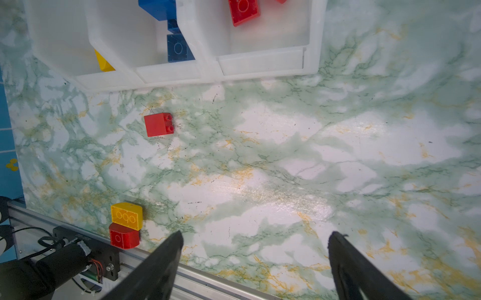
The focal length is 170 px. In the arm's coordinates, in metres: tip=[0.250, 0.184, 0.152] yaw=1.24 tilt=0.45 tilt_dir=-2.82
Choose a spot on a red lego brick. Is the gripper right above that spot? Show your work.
Red lego brick: at (159, 126)
Where the gripper would land: (280, 172)
Error right in the image ≈ -0.187 m
Error up in the image ≈ 0.061 m
Image right, in the arm's axes = (cos(yaw), sin(yaw)) = (cos(1.24), sin(1.24)) = (0.325, 0.946)
Image up, in the arm's axes = (-sin(yaw), cos(yaw)) = (-0.946, 0.325)
Move = error right × image right + error up × image up = -0.187 × (0.325, 0.946) + 0.061 × (-0.946, 0.325) = (-0.118, -0.157) m
Goal = tip + move = (0.250, 0.184) + (-0.118, -0.157) = (0.132, 0.027) m
Length of the move = √((-0.118)² + (-0.157)²) = 0.196 m
Lined up (within 0.02 m)? 0.196 ≥ 0.02, so no
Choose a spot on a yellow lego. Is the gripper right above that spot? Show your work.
Yellow lego: at (126, 211)
Where the gripper would land: (280, 172)
Error right in the image ≈ -0.275 m
Error up in the image ≈ -0.083 m
Image right, in the arm's axes = (cos(yaw), sin(yaw)) = (cos(1.24), sin(1.24)) = (0.325, 0.946)
Image up, in the arm's axes = (-sin(yaw), cos(yaw)) = (-0.946, 0.325)
Move = error right × image right + error up × image up = -0.275 × (0.325, 0.946) + (-0.083) × (-0.946, 0.325) = (-0.011, -0.287) m
Goal = tip + move = (0.250, 0.184) + (-0.011, -0.287) = (0.239, -0.103) m
Length of the move = √((-0.011)² + (-0.287)²) = 0.287 m
Lined up (within 0.02 m)? 0.287 ≥ 0.02, so no
